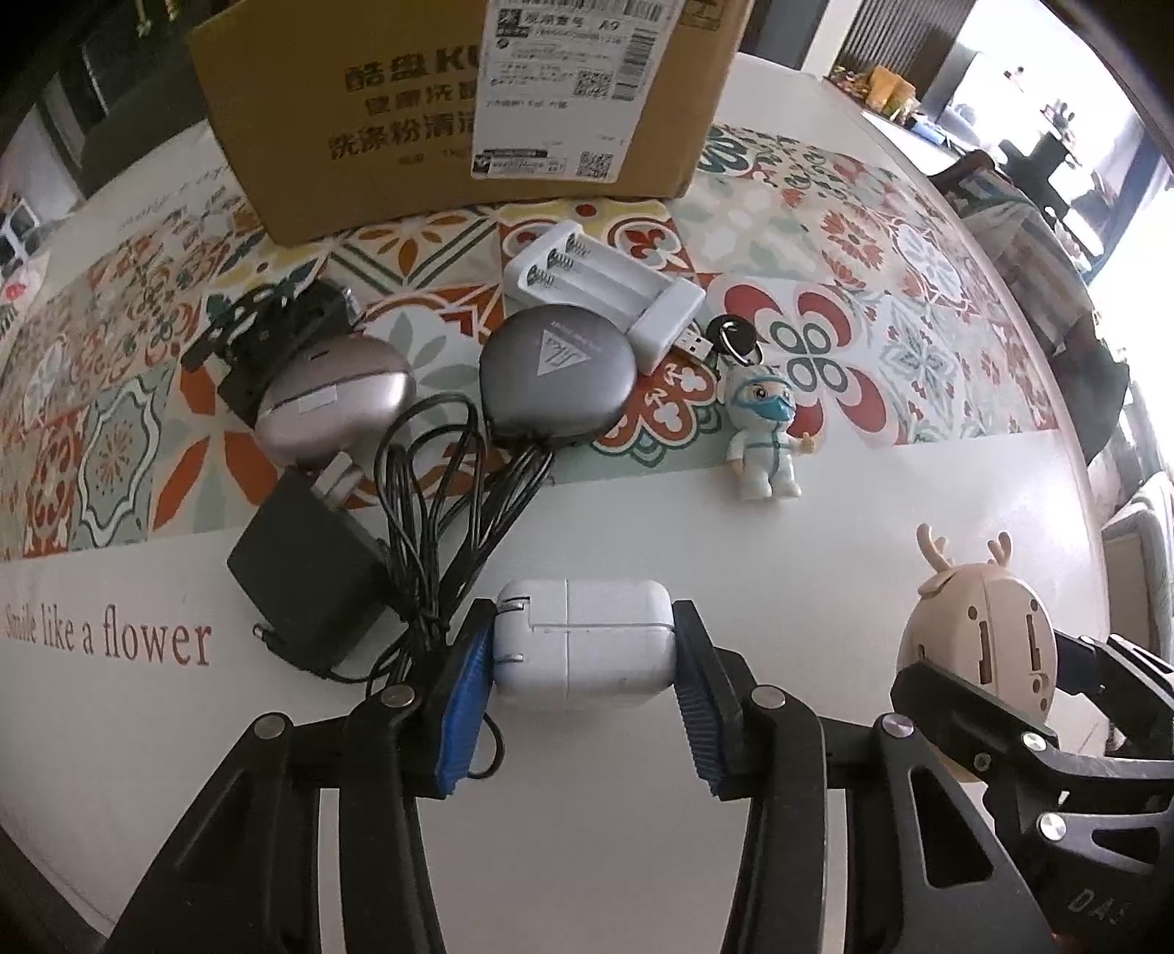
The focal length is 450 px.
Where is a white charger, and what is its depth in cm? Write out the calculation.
Location: (572, 643)
Edges: (493, 645), (674, 641)
Size in the image = sqrt((674 - 493)^2 + (645 - 641)^2) = 181 px
Actual size: about 4.3 cm
Depth = focal length * actual size / size in the image = 450 * 4.3 / 181 = 10.7 cm
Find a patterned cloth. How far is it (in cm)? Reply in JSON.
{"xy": [862, 289], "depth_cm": 21.0}
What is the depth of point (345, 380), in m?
0.133
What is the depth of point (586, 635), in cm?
10.0
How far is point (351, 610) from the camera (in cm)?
11.6
